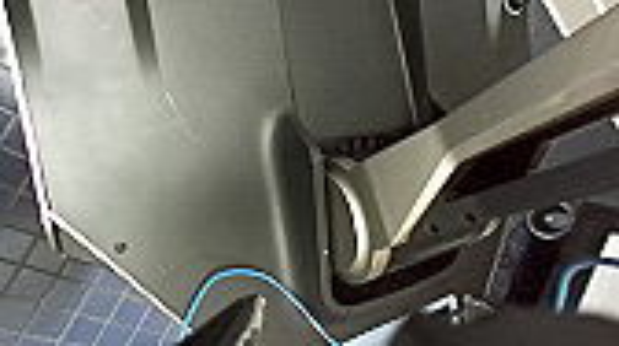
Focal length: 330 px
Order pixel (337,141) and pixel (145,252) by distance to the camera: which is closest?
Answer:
Of pixel (337,141) and pixel (145,252), the lower depth value goes to pixel (145,252).
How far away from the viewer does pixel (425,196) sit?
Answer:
In camera coordinates, pixel (425,196) has a depth of 248 millimeters.
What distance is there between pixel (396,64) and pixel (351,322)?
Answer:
A straight line from pixel (396,64) to pixel (351,322) would be 325 millimeters long.
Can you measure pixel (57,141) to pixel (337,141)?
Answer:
A straight line from pixel (57,141) to pixel (337,141) would be 271 millimeters long.
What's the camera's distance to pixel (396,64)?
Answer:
Relative to the camera, pixel (396,64) sits at a depth of 430 millimeters.
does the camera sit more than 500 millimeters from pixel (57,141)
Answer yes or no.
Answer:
No
